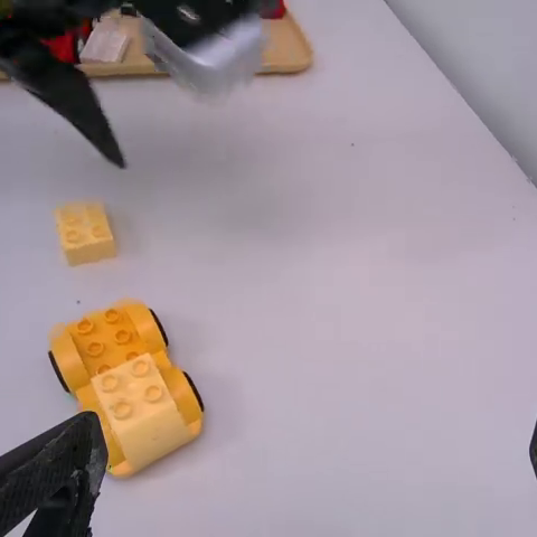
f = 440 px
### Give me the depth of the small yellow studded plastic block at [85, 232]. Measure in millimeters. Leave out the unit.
298

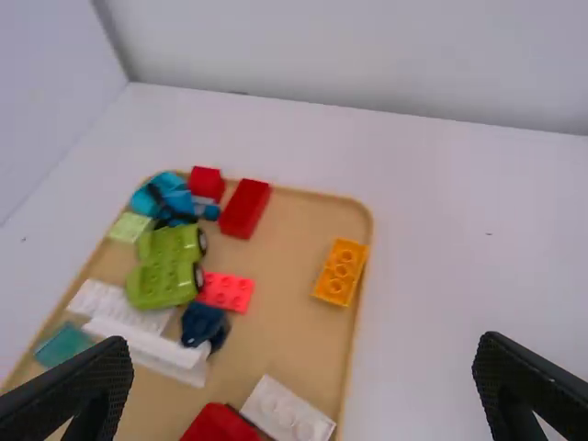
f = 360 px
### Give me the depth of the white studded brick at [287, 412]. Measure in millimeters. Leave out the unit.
263

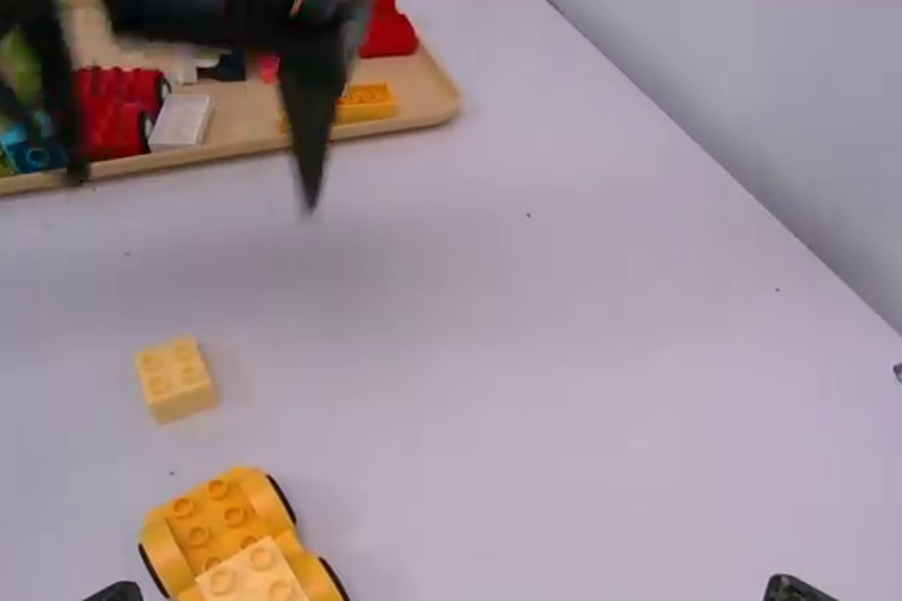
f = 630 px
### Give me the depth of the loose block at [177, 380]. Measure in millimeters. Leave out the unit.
312

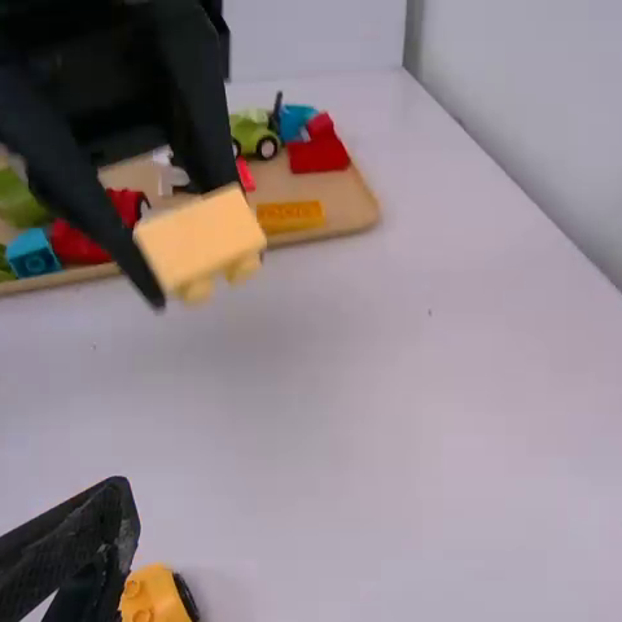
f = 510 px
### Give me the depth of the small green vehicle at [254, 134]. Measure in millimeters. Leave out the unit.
567

